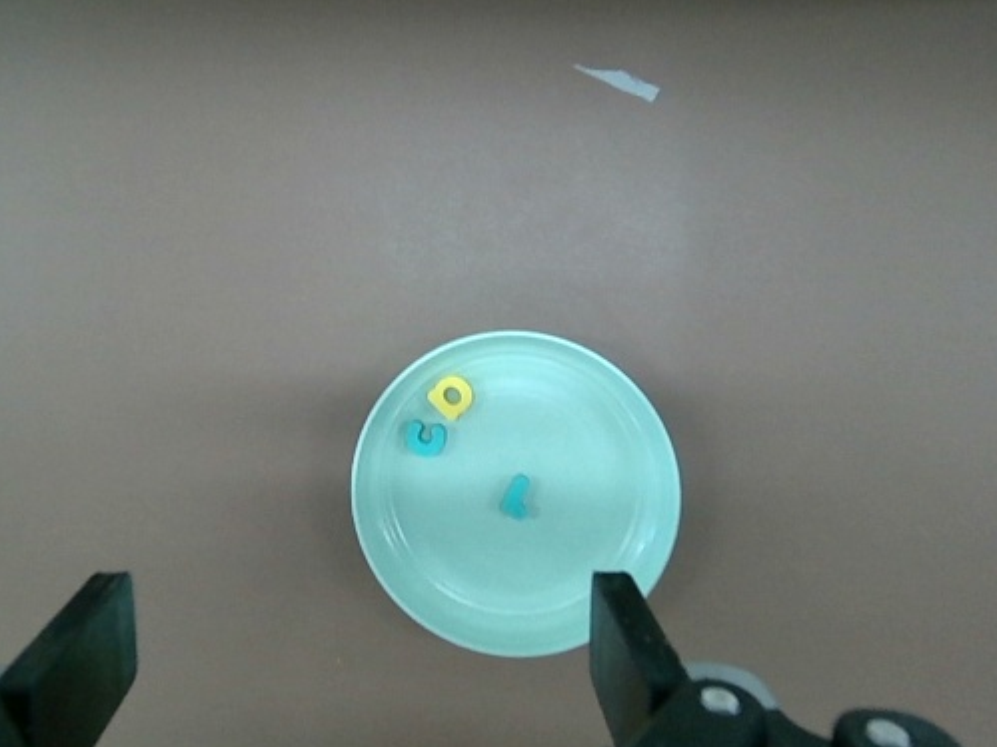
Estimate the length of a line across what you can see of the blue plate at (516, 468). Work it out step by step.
Real size ≈ 19.8 cm
Opposite edges: (387, 592), (638, 390)
Size in pixels = √((638 − 387)² + (592 − 390)²) = 322 px
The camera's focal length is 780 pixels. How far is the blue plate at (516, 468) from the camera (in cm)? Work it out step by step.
Distance from the camera = focal length × real size / size in pixels = 780 × 19.8 / 322 = 48.0 cm
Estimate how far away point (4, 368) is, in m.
0.536
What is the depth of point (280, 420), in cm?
51.3
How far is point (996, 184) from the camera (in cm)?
46.1
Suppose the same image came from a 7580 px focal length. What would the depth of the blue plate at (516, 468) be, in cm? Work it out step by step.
Distance from the camera = focal length × real size / size in pixels = 7580 × 19.8 / 322 = 466.1 cm
